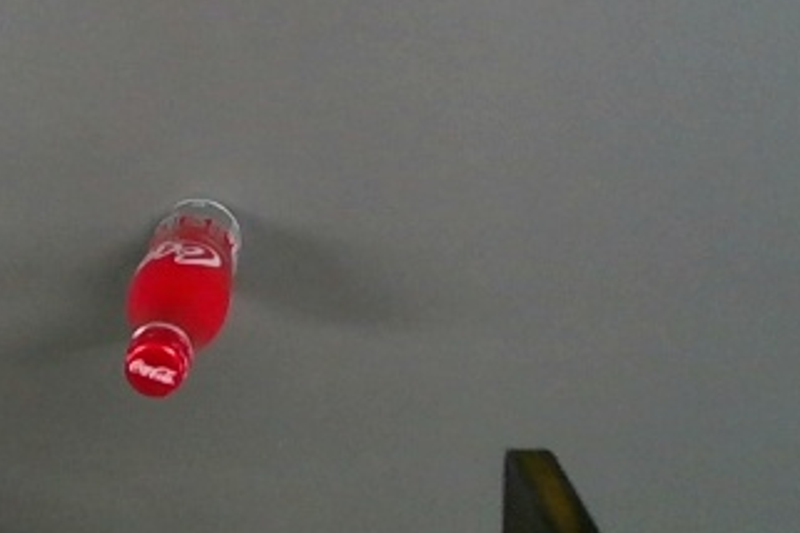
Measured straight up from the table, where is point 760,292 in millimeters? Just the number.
0
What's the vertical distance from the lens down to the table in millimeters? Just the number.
580
